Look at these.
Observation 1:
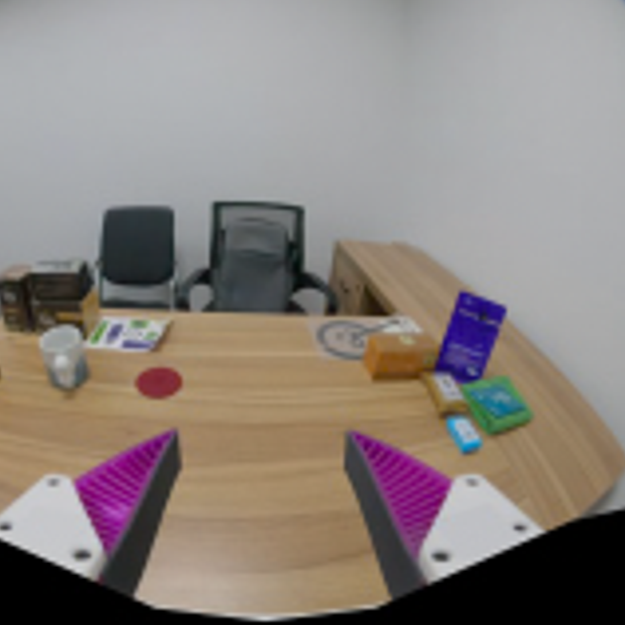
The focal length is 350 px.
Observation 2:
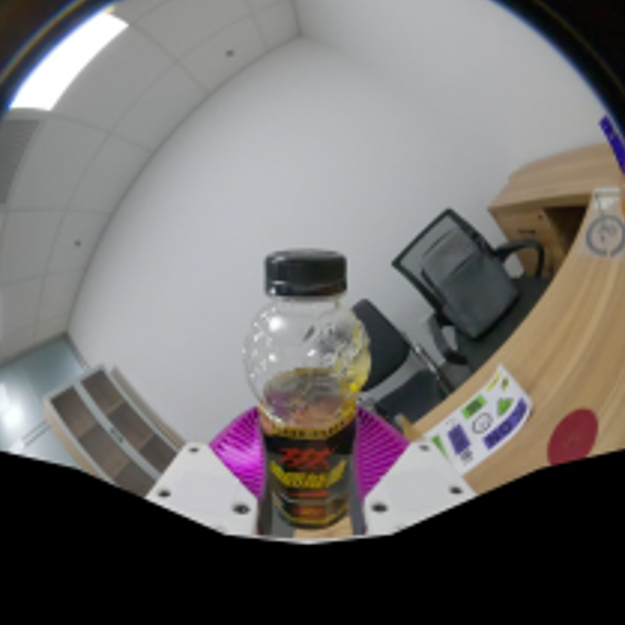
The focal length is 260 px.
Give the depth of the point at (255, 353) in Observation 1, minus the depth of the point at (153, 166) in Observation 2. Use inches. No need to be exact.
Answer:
-27 inches.
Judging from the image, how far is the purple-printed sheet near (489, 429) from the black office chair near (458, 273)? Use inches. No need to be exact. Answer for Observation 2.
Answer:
About 30 inches.
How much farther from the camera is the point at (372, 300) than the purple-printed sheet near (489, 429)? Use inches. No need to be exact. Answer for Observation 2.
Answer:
About 48 inches.
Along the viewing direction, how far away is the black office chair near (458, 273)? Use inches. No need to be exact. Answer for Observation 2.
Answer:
About 36 inches.
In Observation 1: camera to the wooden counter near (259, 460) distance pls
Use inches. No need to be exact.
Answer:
About 19 inches.
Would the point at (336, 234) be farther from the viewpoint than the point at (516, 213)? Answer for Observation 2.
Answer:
Yep.
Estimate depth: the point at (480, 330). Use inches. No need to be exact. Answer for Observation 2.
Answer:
About 35 inches.
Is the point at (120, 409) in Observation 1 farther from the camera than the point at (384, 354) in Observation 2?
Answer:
Nope.
